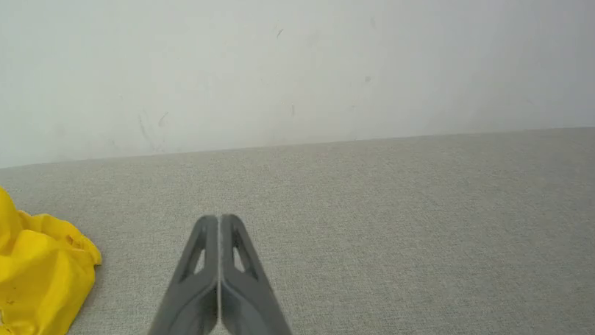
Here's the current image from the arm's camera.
How far back from the lens is the point at [113, 53]? Round it.
0.52 m
Depth to the point at [437, 73], please. Round it.
0.66 m
What's the camera's distance to the point at [115, 185]? Round it.
0.39 m
Work out how far the point at [154, 234] is from the camera's viewpoint. Round it.
0.32 m
Checking: how far is the point at [565, 268] from my camera right now? Round it.
0.32 m
When you look at this photo, can you tell me which of the two, the point at [123, 277] or the point at [286, 93], is positioned farther away from the camera that took it?
the point at [286, 93]
Checking: how far is the point at [115, 185] from the point at [565, 268]? Round it.
0.43 m
